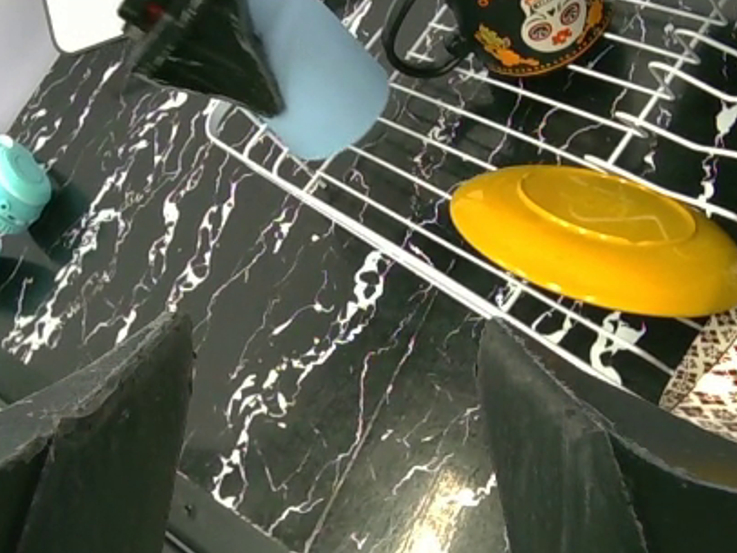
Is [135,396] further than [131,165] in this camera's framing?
No

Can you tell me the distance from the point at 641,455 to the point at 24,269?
698 millimetres

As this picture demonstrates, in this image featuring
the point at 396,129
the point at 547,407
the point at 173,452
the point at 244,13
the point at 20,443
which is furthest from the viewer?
the point at 396,129

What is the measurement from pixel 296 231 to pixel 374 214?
0.07 meters

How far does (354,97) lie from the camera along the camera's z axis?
40.5 cm

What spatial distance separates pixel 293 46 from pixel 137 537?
310mm

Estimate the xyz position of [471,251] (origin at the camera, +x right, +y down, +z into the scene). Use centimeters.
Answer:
(6.8, -1.7, 48.0)

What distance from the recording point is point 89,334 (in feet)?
1.97

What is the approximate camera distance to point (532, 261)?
31.8cm

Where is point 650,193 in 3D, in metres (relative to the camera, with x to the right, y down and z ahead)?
(0.146, -0.044, 0.373)

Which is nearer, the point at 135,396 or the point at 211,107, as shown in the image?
the point at 135,396

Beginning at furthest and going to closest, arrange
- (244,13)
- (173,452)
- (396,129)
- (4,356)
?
(4,356) > (396,129) > (244,13) > (173,452)

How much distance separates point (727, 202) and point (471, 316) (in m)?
0.16

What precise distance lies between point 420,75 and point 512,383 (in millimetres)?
433

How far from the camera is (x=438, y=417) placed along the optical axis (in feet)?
1.45

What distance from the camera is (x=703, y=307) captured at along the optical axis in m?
0.31

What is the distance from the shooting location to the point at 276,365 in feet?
1.66

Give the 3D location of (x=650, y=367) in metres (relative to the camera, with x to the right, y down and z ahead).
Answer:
(0.156, 0.050, 0.402)

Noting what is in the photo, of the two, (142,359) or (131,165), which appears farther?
(131,165)

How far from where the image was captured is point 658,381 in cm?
39.7

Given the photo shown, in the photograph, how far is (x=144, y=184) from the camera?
651 millimetres

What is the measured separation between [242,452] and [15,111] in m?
0.56

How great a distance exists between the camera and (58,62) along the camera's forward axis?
31.86 inches
